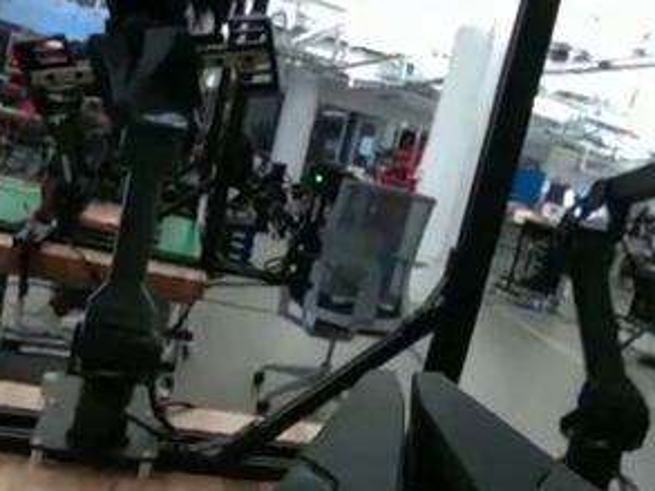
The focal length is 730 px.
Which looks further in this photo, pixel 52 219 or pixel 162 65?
pixel 52 219

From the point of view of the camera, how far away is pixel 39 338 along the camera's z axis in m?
2.796

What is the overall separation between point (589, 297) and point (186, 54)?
2.039ft

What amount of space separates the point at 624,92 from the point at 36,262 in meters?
4.631

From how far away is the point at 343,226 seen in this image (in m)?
3.108

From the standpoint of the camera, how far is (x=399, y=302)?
328.6cm

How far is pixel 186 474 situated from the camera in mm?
781

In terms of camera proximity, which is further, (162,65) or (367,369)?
(367,369)

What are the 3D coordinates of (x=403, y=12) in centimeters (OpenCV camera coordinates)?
(56.6, -171.4, 540.5)

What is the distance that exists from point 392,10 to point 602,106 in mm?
1691

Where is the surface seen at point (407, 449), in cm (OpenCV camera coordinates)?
(1.0, 2.6, 8.9)

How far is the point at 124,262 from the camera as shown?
74.6cm

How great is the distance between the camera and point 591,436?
34.99 inches

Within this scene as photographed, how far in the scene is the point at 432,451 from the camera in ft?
0.278

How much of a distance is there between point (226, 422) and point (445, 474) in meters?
0.848

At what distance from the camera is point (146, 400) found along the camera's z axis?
0.795 m

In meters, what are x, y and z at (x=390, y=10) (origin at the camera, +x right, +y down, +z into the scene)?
(0.467, -1.730, 5.408)

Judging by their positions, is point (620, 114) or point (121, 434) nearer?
point (121, 434)

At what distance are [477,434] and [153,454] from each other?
2.415 ft

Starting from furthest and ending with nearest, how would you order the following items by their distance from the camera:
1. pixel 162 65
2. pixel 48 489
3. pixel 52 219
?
pixel 52 219
pixel 48 489
pixel 162 65

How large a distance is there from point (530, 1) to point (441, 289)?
12.53 inches

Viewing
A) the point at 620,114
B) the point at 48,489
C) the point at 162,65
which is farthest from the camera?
the point at 620,114

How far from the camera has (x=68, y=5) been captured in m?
5.349
